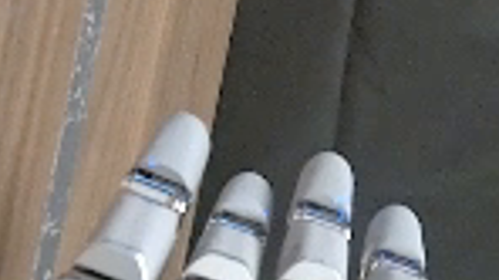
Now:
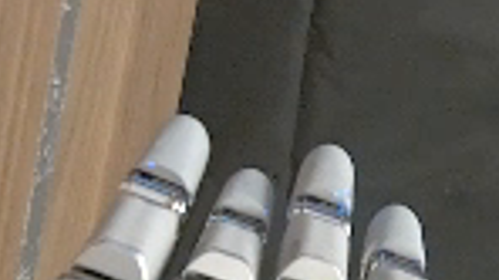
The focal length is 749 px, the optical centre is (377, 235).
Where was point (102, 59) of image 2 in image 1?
[139, 20]
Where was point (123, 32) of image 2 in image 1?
[161, 1]
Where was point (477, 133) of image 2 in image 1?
out of view
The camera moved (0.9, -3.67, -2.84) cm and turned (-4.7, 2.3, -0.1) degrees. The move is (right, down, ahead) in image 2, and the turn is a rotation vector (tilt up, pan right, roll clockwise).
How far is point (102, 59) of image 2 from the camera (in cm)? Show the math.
In image 1: (139, 20)
Lens distortion: small, but non-square pixels can throw off triangulation
Depth ≈ 33.2 cm
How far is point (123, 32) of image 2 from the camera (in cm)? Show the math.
In image 1: (161, 1)
Lens distortion: small, but non-square pixels can throw off triangulation
Depth ≈ 36.0 cm
